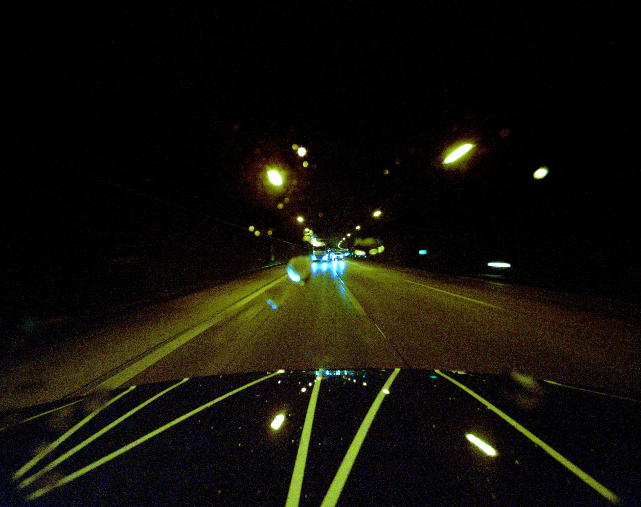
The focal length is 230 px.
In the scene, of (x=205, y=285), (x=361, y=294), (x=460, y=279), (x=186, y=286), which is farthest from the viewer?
(x=460, y=279)

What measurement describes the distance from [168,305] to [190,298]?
1319mm

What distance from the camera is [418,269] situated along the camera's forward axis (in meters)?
20.2

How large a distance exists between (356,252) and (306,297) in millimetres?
61963

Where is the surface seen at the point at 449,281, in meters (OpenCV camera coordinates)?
(7.14, 1.43, 12.54)

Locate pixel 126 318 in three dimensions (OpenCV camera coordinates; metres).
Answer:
(-5.34, 1.70, 6.16)

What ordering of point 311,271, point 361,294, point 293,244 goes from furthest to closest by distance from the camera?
point 293,244 → point 311,271 → point 361,294

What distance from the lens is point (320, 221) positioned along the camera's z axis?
28808mm

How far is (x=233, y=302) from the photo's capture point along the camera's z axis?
8.04 meters

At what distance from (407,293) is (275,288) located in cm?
600

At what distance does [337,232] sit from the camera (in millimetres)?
37292

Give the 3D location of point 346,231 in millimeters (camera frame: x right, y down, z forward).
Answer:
(3868, -3891, 35486)

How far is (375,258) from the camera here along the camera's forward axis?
41.8 meters

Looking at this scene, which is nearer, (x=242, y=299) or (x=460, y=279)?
(x=242, y=299)

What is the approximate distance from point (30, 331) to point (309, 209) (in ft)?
46.1

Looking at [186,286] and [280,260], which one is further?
[280,260]

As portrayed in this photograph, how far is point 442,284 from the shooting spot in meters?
11.6

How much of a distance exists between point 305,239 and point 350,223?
69.7 ft

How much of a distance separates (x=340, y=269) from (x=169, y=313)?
17.1 metres

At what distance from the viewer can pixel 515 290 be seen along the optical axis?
9.52 m

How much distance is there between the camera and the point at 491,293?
8973 millimetres

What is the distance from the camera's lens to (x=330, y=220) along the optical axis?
2776 centimetres

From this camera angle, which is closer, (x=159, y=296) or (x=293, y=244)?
(x=159, y=296)
